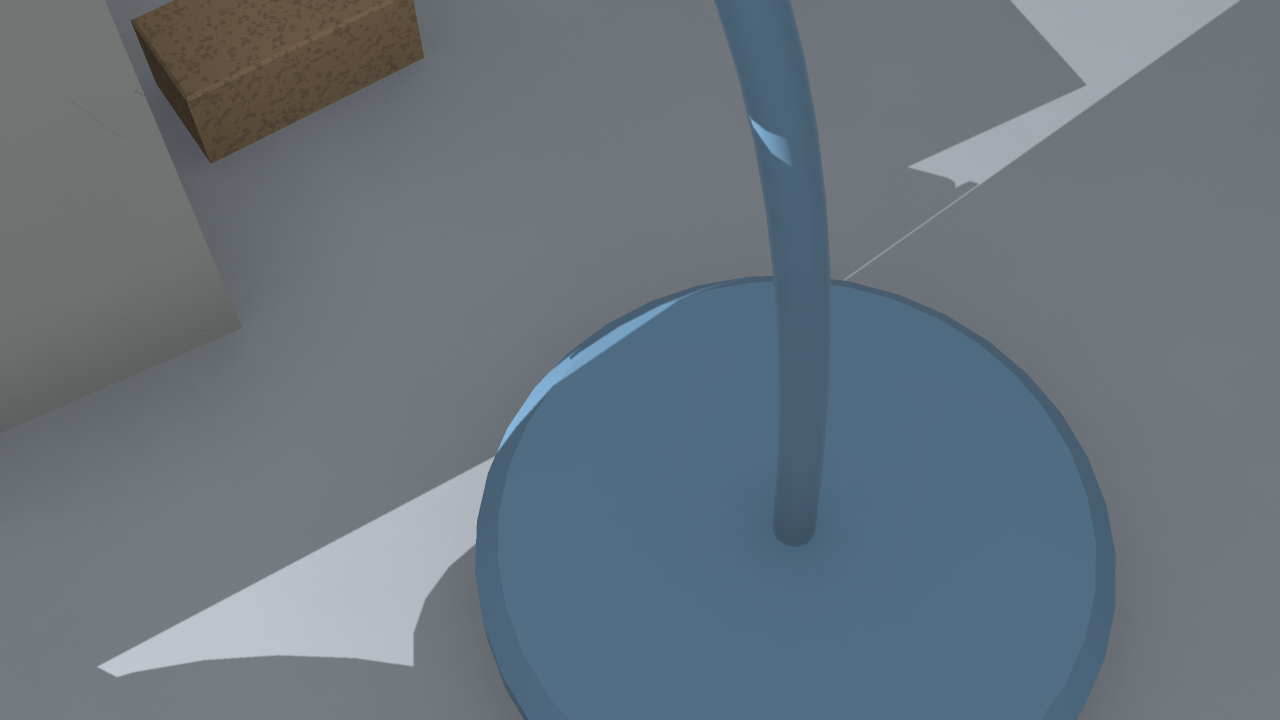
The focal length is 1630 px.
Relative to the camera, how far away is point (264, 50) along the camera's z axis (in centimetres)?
38.7

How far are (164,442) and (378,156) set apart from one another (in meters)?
0.09

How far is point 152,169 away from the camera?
32.2 cm

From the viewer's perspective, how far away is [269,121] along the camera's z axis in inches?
15.76

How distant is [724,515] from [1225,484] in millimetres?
111

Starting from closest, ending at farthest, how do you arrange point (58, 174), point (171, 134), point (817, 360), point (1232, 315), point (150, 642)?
point (817, 360) < point (58, 174) < point (150, 642) < point (1232, 315) < point (171, 134)

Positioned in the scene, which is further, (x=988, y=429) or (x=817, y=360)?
(x=988, y=429)

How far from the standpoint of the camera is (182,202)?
333 millimetres

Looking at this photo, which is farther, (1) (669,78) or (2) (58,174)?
(1) (669,78)

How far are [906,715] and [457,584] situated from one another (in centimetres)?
9.7

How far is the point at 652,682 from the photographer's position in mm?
310

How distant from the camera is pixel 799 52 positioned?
0.659 ft

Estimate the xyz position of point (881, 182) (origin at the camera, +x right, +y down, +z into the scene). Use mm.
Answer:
(58, -43, 394)

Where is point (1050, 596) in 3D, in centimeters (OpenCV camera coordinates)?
(8.0, 4.6, 31.7)

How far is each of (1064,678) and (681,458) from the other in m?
0.09

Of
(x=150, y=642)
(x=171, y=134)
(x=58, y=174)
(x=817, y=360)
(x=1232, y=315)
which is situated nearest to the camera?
(x=817, y=360)

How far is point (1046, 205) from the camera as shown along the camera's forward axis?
15.32 inches

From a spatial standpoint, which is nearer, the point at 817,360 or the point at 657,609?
the point at 817,360

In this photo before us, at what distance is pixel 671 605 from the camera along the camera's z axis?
31.8 cm

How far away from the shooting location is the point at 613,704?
0.31 meters

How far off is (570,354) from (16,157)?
4.66 inches

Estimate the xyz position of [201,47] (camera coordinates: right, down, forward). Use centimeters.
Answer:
(-10.4, -7.4, 38.8)

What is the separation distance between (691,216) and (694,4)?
6.9cm
